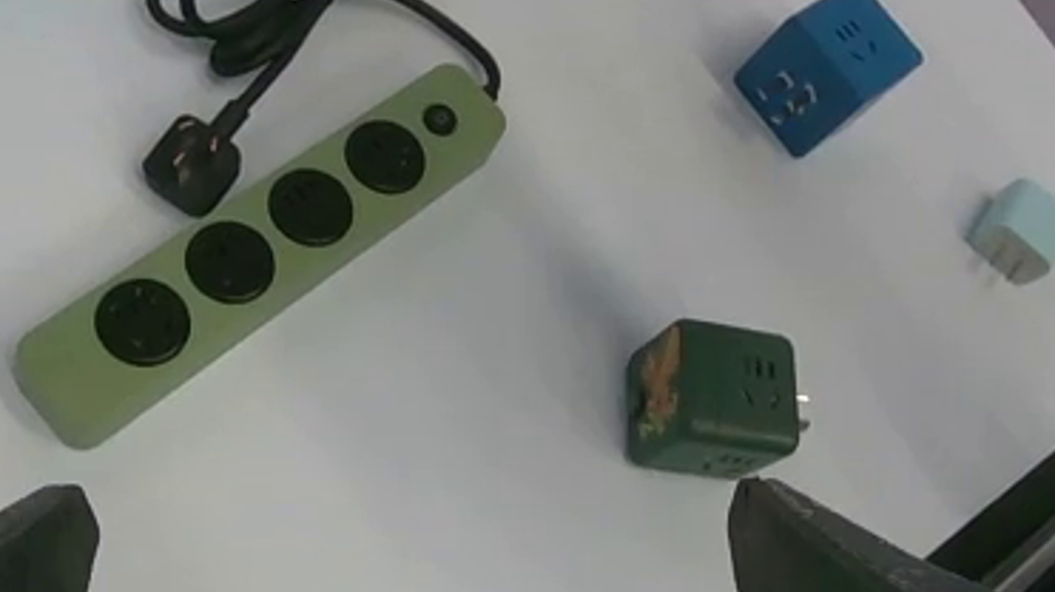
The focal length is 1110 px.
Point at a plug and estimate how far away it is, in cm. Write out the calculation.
Location: (191, 169)
Edges: (166, 200), (219, 133)
Span in the image = sqrt((219 - 166)^2 + (200 - 133)^2) = 85 px
True span ≈ 3.7 cm
Depth = focal length * true span / span in the image = 1110 * 3.7 / 85 = 48.3 cm
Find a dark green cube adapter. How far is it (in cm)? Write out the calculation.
Location: (709, 388)
Edges: (627, 398), (797, 398)
Span in the image = 797 - 627 = 170 px
True span ≈ 7.5 cm
Depth = focal length * true span / span in the image = 1110 * 7.5 / 170 = 49.0 cm
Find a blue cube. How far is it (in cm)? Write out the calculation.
Location: (837, 55)
Edges: (791, 21), (861, 111)
Span in the image = sqrt((861 - 791)^2 + (111 - 21)^2) = 114 px
True span ≈ 5.8 cm
Depth = focal length * true span / span in the image = 1110 * 5.8 / 114 = 56.5 cm
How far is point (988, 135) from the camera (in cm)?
66.5
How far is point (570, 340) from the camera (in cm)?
53.0
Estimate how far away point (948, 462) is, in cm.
57.2
